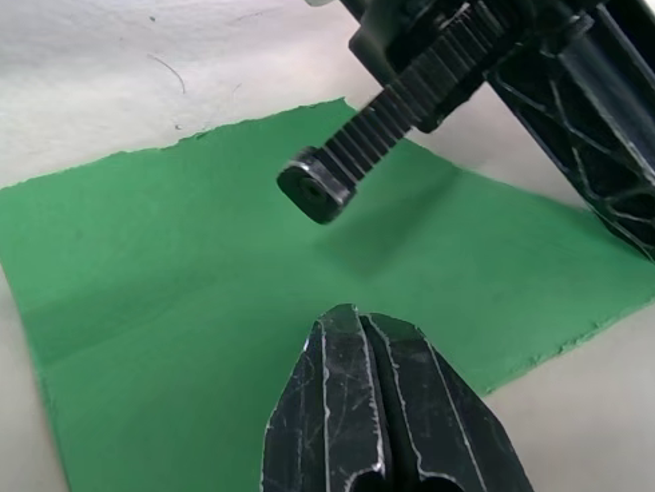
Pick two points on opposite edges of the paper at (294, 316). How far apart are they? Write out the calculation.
Real span: about 12.9 cm
Opposite edges: (43, 393), (598, 223)
Span in pixels = sqrt((598 - 43)^2 + (393 - 223)^2) = 580 px
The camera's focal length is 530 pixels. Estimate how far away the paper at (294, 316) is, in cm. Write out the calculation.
Distance from the camera = focal length * real span / span in pixels = 530 * 12.9 / 580 = 11.8 cm
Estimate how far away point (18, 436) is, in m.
0.09
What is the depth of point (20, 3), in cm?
16.1
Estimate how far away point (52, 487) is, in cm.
8.4
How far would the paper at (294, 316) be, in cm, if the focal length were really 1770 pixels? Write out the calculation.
Distance from the camera = focal length * real span / span in pixels = 1770 * 12.9 / 580 = 39.4 cm
